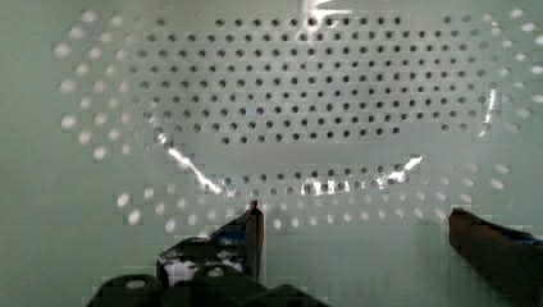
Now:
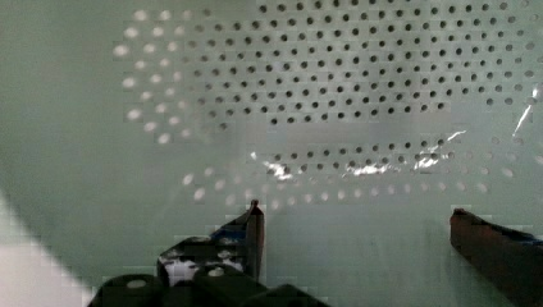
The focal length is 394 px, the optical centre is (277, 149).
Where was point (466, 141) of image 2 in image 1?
out of view
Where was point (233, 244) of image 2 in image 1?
on the gripper
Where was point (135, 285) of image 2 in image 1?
on the gripper
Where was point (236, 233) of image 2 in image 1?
on the gripper
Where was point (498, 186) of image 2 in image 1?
out of view
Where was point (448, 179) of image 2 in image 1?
out of view
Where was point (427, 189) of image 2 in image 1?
out of view
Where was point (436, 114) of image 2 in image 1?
out of view
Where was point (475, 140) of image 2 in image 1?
out of view
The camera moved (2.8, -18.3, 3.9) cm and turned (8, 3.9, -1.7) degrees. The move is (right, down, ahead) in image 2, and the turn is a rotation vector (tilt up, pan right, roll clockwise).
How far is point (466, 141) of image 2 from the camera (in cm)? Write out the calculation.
Same point in image 1: out of view, so can't triangulate
Depth by eye ≈ 17.9 cm
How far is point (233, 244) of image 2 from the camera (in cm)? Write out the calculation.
Same point in image 1: it moves with the camera, so can't triangulate
Depth by eye ≈ 12.2 cm
